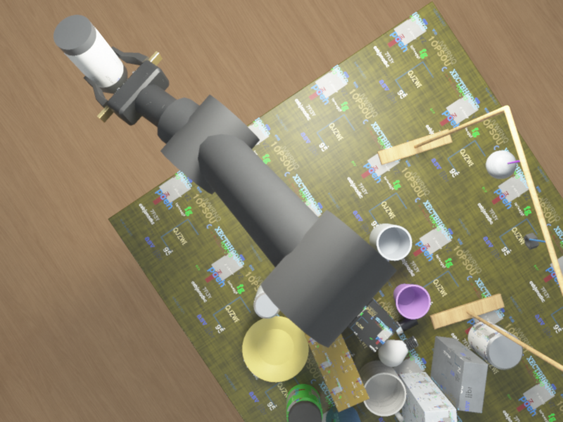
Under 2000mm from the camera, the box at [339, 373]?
yes

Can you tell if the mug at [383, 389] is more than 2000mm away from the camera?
no

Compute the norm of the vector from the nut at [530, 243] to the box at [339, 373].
407mm

